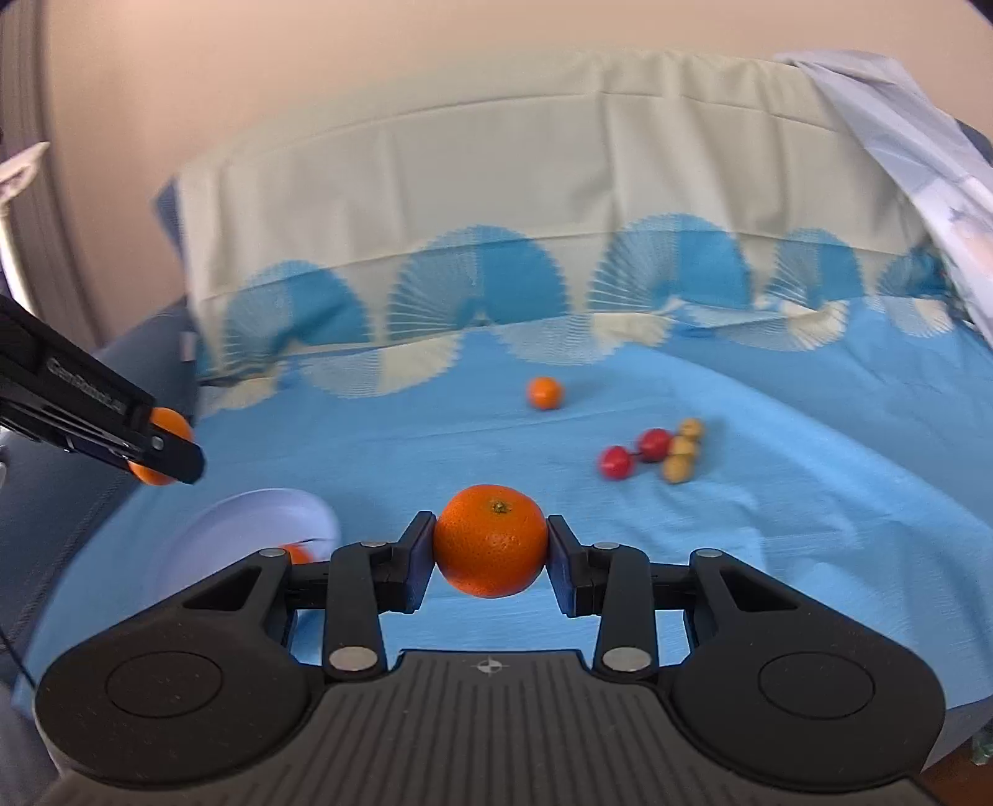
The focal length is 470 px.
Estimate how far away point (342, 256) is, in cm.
63.0
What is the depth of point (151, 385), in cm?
55.6
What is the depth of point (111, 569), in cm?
35.6
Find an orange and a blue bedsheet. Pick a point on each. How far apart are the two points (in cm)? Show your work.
Orange: at (491, 532), depth ~ 12.0 cm
Blue bedsheet: at (846, 465), depth ~ 31.8 cm
Difference in the image plane ~ 30.9 cm
Depth difference = 31.8 - 12.0 = 19.8 cm
Straight-line distance = sqrt(difference in the image plane**2 + depth difference**2) = sqrt(30.9**2 + 19.8**2) = 36.7 cm
